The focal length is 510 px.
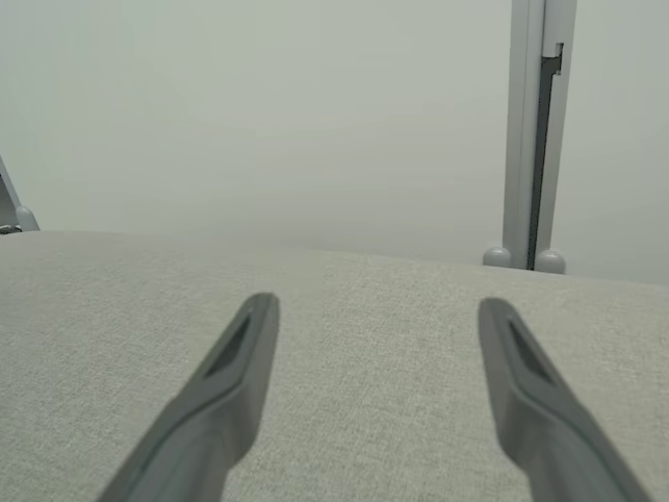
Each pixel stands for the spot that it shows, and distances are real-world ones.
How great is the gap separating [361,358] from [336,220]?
1.621ft

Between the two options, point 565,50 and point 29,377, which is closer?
point 29,377

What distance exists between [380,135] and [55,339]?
46.6cm

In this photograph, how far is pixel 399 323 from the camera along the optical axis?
337 millimetres

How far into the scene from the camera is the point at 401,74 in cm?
64.7

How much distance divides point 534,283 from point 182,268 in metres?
0.303

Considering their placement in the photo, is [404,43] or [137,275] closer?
[137,275]

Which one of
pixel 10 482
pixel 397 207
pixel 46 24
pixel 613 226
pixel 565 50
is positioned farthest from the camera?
pixel 46 24

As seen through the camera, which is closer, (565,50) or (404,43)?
(565,50)

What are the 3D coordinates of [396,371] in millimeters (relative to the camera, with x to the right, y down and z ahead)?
(36, 69, 290)

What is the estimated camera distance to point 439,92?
635 mm

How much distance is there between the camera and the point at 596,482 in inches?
2.44

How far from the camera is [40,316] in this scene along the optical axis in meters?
0.413

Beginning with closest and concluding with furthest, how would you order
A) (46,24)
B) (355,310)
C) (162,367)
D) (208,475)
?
(208,475)
(162,367)
(355,310)
(46,24)

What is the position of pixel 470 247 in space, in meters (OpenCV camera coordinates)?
(0.193, -0.006, 0.710)

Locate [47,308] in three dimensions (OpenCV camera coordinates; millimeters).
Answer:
(-227, 46, 422)

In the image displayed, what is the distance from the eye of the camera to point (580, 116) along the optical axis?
1.890ft

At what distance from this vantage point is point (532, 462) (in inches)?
2.89

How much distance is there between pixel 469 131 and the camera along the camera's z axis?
640 mm

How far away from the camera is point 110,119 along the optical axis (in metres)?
0.891

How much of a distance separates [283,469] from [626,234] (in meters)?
0.552

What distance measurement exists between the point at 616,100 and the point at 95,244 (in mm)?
591

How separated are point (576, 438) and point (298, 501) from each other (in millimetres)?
181
